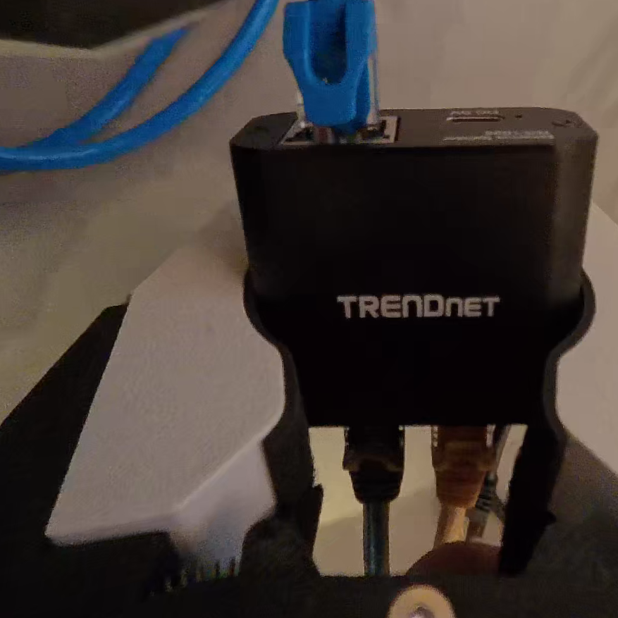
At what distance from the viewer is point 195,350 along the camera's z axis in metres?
0.088

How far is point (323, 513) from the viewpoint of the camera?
0.818ft

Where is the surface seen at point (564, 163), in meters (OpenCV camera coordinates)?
(0.035, -0.020, 0.071)

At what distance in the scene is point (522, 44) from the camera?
0.630 ft

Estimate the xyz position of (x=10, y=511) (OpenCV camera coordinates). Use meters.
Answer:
(-0.031, 0.021, 0.073)

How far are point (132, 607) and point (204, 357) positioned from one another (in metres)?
0.035

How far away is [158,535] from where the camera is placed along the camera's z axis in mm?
68

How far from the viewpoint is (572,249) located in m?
0.079

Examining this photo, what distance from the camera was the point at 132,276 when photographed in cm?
20.8

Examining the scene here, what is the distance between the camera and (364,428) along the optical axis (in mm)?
106

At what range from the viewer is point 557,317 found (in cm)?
8.4

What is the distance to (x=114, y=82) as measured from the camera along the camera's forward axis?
0.186m

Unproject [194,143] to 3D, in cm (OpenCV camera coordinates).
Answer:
(-3.6, -5.7, 19.5)
